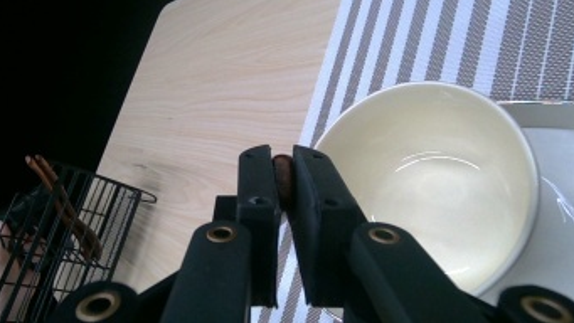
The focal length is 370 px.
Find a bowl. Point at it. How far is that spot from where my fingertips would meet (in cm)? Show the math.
Where the fingertips would meet: at (272, 169), depth ≈ 11.2 cm
Bowl: at (433, 174), depth ≈ 22.8 cm
Ahead = object depth - fingertip depth = 22.8 - 11.2 = 11.6 cm
Right of the fingertips ≈ 11.0 cm
Down from the fingertips ≈ 1.0 cm
Distance = √(ahead² + right² + down²) = √(11.6² + 11.0² + 1.0²) = 16.0 cm
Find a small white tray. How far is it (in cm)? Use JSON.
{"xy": [569, 199], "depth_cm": 18.5}
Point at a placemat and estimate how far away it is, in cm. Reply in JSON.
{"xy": [477, 14], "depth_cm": 26.0}
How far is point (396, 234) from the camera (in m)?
0.07
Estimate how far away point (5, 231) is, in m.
0.51
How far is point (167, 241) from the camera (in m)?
0.45
